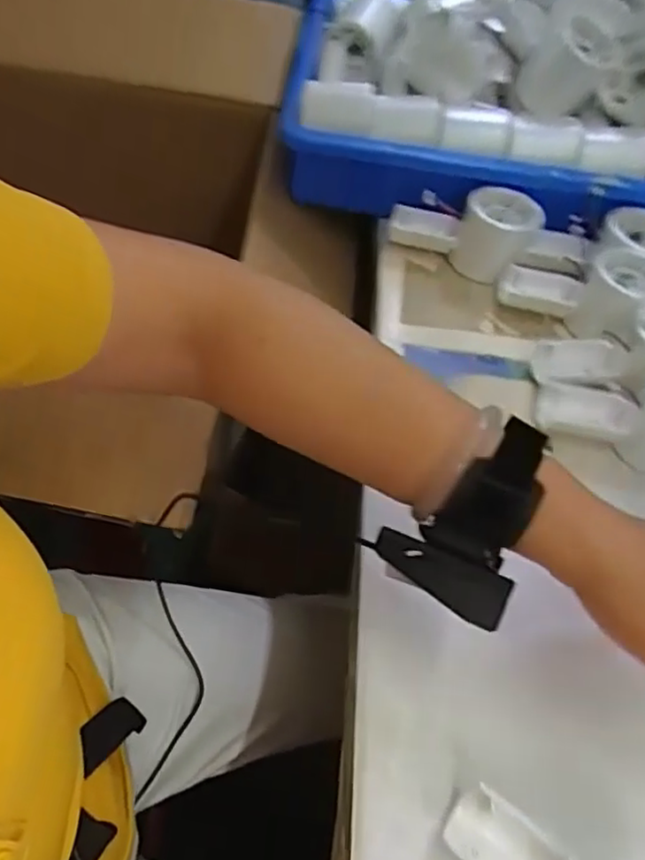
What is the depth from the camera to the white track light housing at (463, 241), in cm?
55.0
